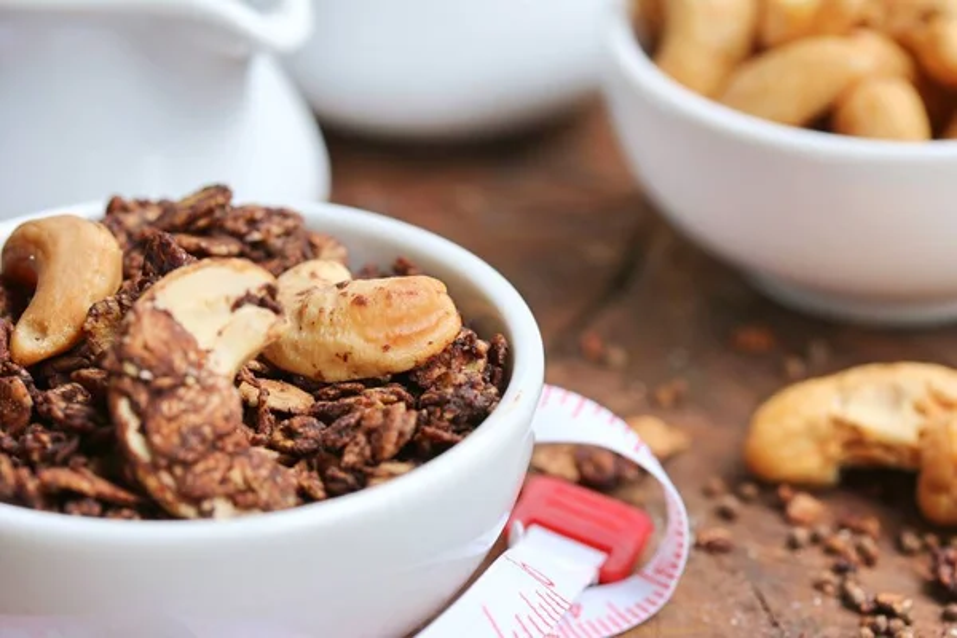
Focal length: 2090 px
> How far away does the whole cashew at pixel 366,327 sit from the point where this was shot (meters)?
Its depth is about 0.221 m.
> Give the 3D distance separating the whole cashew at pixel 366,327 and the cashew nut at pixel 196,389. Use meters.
It's about 0.023 m.
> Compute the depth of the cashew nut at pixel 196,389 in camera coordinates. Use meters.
Somewhere near 0.204 m.
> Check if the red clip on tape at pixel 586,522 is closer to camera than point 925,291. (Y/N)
Y
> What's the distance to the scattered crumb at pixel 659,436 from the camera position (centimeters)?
Roughly 28.1 cm.
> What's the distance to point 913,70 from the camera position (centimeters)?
About 30.5 cm from the camera.
